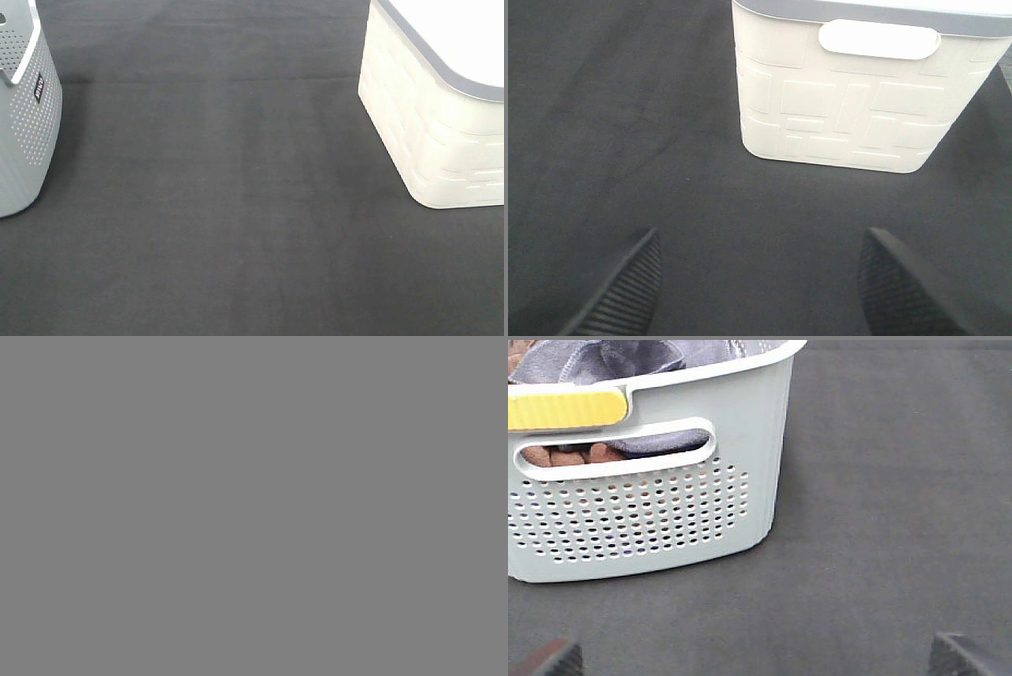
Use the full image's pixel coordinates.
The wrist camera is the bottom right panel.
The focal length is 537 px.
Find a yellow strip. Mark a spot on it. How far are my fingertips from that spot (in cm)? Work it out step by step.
Where the fingertips would meet: pixel (753, 674), depth ≈ 12.1 cm
Yellow strip: pixel (518, 404), depth ≈ 28.9 cm
Forward = object depth - fingertip depth = 28.9 - 12.1 = 16.8 cm
Right of the fingertips ≈ -12.6 cm
Down from the fingertips ≈ -10.0 cm
Total distance = sqrt(forward^2 + right^2 + down^2) = sqrt(16.8^2 + (-12.6)^2 + (-10.0)^2) = 23.3 cm
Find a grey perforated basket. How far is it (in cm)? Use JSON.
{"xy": [638, 513], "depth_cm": 38.3}
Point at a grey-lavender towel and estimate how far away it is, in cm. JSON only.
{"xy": [616, 351], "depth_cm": 48.2}
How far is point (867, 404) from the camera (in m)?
0.61
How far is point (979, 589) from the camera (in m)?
0.45
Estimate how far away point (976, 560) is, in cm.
46.8
